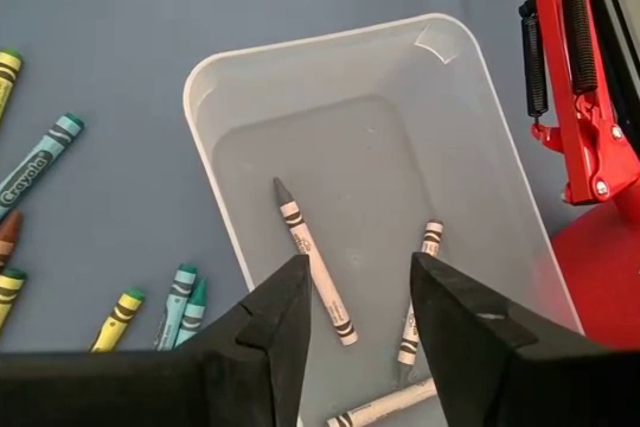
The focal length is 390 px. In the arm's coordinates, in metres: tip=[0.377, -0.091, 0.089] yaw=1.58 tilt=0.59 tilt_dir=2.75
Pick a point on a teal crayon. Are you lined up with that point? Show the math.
Teal crayon: at (196, 303)
Where the gripper would land: (298, 279)
Gap right in the picture ≈ -0.049 m
Gap up in the picture ≈ -0.011 m
Picture right, in the arm's axes = (cos(yaw), sin(yaw)) = (cos(1.58), sin(1.58)) = (-0.009, 1.000)
Picture up, in the arm's axes = (-sin(yaw), cos(yaw)) = (-1.000, -0.009)
Move = gap right × picture right + gap up × picture up = -0.049 × (-0.009, 1.000) + (-0.011) × (-1.000, -0.009) = (0.011, -0.049) m
New position = tip + move = (0.377, -0.091) + (0.011, -0.049) = (0.388, -0.140) m
Length of the move = √(0.011² + (-0.049)²) = 0.050 m
Lined up (within 0.02 m)? 0.050 ≥ 0.02, so no
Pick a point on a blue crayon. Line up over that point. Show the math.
Blue crayon: at (0, 202)
Where the gripper would land: (298, 279)
Gap right in the picture ≈ -0.132 m
Gap up in the picture ≈ 0.032 m
Picture right, in the arm's axes = (cos(yaw), sin(yaw)) = (cos(1.58), sin(1.58)) = (-0.009, 1.000)
Picture up, in the arm's axes = (-sin(yaw), cos(yaw)) = (-1.000, -0.009)
Move = gap right × picture right + gap up × picture up = -0.132 × (-0.009, 1.000) + 0.032 × (-1.000, -0.009) = (-0.031, -0.132) m
New position = tip + move = (0.377, -0.091) + (-0.031, -0.132) = (0.346, -0.223) m
Length of the move = √((-0.031)² + (-0.132)²) = 0.136 m
Already lined up (within 0.02 m)? 0.136 ≥ 0.02, so no
